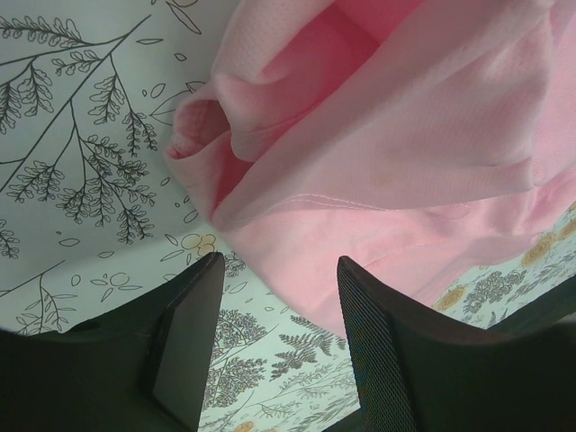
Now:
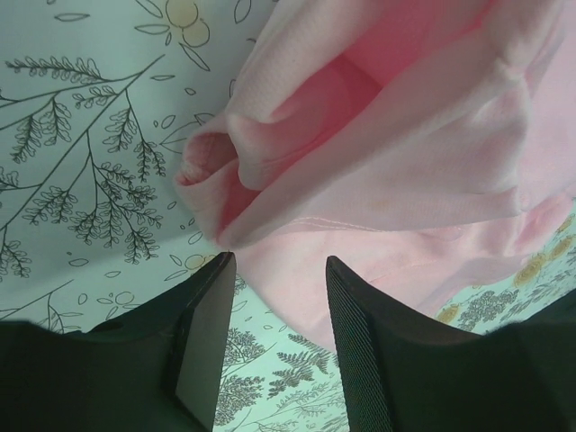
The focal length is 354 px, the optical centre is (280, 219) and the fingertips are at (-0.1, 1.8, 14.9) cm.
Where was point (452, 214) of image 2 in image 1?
[459, 190]
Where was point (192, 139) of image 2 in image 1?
[182, 109]
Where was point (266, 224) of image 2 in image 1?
[263, 199]
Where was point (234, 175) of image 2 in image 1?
[227, 147]
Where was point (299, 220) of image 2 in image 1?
[297, 197]
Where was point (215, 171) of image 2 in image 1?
[208, 143]
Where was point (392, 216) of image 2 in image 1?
[396, 193]
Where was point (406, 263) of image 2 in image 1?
[411, 242]
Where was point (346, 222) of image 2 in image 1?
[347, 200]
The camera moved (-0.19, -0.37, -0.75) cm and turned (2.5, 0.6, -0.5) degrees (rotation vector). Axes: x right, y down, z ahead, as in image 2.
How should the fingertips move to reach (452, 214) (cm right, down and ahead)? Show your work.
Same point in image 1: (459, 190)
Lens distortion: small
Without the rotation = (459, 190) rotated by (-2.5, -0.6, 0.5) degrees = (454, 207)
Disparity in y = 207 − 214 = -7 px, too small to triangulate
Estimated depth ≈ 16.4 cm
Right of the camera = (x − centre x) × depth ÷ focal length = (452 − 280) × 16.4 ÷ 354 = 8.0 cm
Down from the camera = (y − centre y) × depth ÷ focal length = (214 − 219) × 16.4 ÷ 354 = -0.2 cm
Offset = (right, down, depth) − fingertips = (8.0, -0.2, 16.4) − (-0.1, 1.8, 14.9) = (8.1, -2.0, 1.5) cm
Would the fingertips close on that exact spot? no
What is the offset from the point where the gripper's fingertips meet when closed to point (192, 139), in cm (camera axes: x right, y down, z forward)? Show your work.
Same point in image 1: (182, 109)
Lens distortion: small, but the parallax is too slight for a reliable depth
Estimated depth ≈ 13.1 cm
Right of the camera = (x − centre x) × depth ÷ focal length = (192 − 280) × 13.1 ÷ 354 = -3.3 cm
Down from the camera = (y − centre y) × depth ÷ focal length = (139 − 219) × 13.1 ÷ 354 = -3.0 cm
Offset = (right, down, depth) − fingertips = (-3.3, -3.0, 13.1) − (-0.1, 1.8, 14.9) = (-3.2, -4.8, -1.8) cm
Would the fingertips close on that exact spot? no
